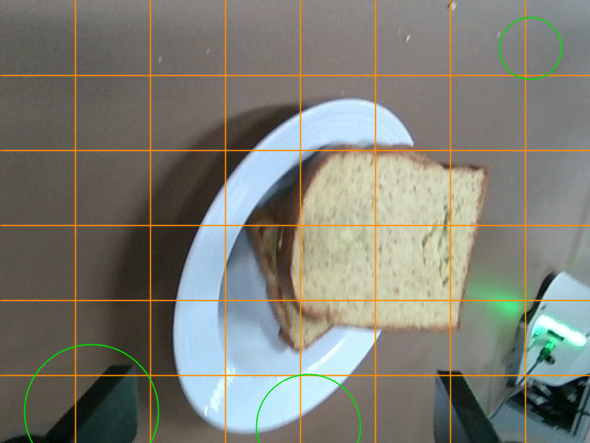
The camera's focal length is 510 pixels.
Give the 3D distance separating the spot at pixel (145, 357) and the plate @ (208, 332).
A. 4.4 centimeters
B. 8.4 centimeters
A
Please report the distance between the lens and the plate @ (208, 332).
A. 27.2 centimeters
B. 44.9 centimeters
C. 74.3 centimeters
A
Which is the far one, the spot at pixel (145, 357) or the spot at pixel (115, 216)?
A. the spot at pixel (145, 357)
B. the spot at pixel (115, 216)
A
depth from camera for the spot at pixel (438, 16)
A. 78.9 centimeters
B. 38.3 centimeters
B
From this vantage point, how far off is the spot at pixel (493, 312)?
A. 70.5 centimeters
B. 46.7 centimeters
A
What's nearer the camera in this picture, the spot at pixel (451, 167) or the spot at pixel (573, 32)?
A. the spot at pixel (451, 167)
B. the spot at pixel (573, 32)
A
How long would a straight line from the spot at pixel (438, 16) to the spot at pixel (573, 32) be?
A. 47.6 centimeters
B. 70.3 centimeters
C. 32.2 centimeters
C
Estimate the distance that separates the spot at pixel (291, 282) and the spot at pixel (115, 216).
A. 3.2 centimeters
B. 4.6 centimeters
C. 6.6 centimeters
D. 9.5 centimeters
D
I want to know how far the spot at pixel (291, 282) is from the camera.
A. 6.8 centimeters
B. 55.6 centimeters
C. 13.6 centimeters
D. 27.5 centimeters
D
